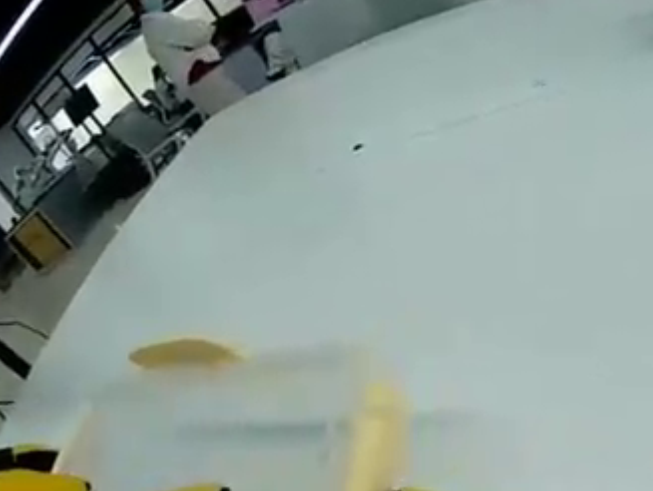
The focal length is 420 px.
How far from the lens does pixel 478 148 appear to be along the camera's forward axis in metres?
0.345

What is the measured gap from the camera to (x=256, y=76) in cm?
359.4

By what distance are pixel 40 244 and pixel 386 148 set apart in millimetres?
4679

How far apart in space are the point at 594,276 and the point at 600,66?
314 millimetres

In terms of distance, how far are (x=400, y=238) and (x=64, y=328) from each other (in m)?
0.507

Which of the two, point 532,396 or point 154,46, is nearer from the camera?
point 532,396

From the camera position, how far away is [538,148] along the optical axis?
0.304m

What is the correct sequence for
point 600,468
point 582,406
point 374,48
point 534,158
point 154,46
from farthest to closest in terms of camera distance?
point 154,46 → point 374,48 → point 534,158 → point 582,406 → point 600,468

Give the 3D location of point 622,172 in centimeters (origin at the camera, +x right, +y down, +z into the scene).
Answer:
(20.6, -5.6, 23.8)

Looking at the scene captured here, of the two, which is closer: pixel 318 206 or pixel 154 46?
pixel 318 206

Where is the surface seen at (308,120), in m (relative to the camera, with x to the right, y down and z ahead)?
(-0.026, -0.195, 0.635)

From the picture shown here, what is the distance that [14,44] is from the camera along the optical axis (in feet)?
11.166

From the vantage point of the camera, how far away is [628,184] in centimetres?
22.7

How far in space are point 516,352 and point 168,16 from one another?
7.432 ft

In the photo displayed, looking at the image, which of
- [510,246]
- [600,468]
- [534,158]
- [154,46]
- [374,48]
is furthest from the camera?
[154,46]

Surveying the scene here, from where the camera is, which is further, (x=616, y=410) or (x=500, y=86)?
(x=500, y=86)

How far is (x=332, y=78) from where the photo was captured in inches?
31.05

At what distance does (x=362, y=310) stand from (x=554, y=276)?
0.395 feet

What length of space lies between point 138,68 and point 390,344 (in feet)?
17.566

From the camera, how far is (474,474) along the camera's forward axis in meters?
0.152

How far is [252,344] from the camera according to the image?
0.951 feet

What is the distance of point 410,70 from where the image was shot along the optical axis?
601mm

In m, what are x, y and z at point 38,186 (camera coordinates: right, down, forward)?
(-3.375, -0.785, 4.114)
